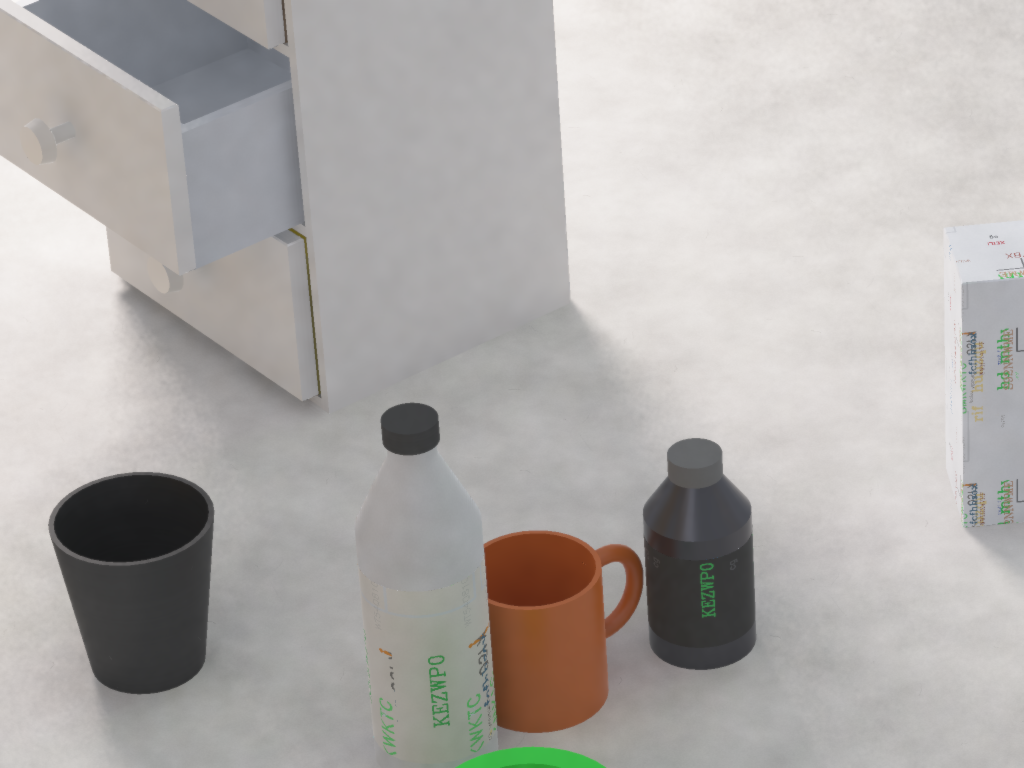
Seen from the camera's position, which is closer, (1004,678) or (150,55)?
(1004,678)

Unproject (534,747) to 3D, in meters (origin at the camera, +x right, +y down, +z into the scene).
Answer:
(0.012, 0.190, 2.484)

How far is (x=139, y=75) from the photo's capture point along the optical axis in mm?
2931

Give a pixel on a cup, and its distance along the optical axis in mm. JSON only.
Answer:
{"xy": [138, 576], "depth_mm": 2569}

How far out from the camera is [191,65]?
295.4 centimetres

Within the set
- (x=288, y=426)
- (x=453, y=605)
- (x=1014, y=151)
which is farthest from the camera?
(x=1014, y=151)

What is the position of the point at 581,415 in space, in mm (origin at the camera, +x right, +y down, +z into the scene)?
(41, 19, 2838)

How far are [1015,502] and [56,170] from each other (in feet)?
1.975

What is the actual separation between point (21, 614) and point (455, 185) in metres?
0.379

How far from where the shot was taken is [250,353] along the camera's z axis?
288.3 cm

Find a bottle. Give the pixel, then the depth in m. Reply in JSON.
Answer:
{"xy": [424, 603], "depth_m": 2.476}

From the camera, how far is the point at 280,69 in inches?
116.18

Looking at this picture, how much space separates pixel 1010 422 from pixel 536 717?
0.330 meters

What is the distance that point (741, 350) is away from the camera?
9.479 feet

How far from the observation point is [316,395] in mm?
2861

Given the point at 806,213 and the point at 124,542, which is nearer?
the point at 124,542

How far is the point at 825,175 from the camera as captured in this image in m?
3.061

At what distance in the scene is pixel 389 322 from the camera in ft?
9.372

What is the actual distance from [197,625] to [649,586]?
0.818 feet
